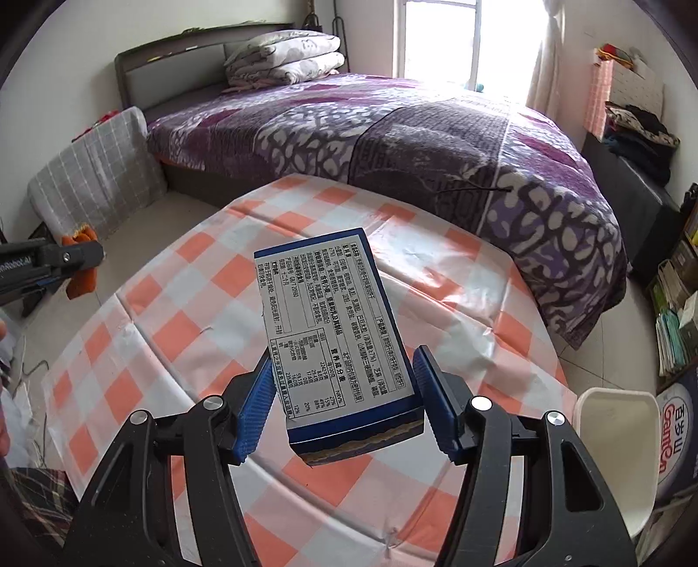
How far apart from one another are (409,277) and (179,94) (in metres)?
1.79

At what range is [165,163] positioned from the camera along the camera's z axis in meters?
0.92

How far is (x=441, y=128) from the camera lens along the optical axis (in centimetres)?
47.2

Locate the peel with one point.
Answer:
(83, 283)

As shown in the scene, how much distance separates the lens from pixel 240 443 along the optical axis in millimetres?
62

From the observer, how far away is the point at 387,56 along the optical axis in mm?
1792

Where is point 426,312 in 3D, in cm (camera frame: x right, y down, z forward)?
(8.2, 2.9, 27.9)

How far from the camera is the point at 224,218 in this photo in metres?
0.41

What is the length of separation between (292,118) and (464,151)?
414 millimetres

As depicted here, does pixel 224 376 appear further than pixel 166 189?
No

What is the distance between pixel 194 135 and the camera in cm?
70.1

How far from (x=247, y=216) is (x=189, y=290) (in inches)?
6.08

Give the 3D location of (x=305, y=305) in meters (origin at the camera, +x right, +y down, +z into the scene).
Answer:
(-0.018, 0.008, 0.109)

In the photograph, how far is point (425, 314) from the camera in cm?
27.8

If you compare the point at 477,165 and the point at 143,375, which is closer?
the point at 143,375

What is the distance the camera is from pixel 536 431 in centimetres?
6.1

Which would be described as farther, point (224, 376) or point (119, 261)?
point (119, 261)

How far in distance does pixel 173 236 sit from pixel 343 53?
2.39m
